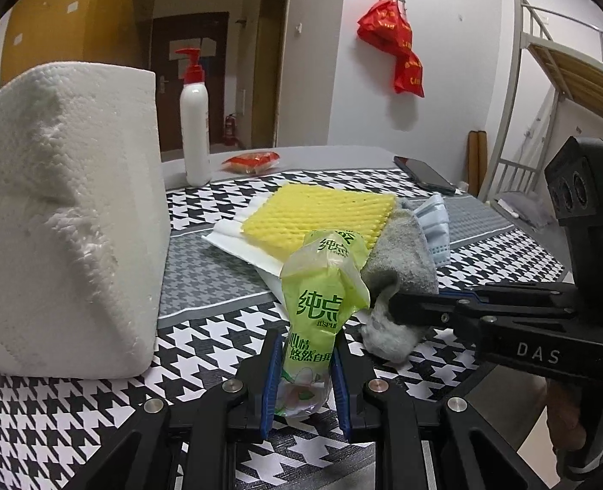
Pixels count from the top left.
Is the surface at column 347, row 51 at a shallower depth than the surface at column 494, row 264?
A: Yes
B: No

B: No

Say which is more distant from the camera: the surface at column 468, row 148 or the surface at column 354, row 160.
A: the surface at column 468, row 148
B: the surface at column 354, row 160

A: the surface at column 468, row 148

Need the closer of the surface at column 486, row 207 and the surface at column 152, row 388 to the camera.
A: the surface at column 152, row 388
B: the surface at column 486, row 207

A: the surface at column 152, row 388

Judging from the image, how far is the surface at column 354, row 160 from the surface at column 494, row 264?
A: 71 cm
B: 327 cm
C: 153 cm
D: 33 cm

D: 33 cm

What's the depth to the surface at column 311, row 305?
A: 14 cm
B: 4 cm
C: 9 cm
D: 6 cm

C: 9 cm

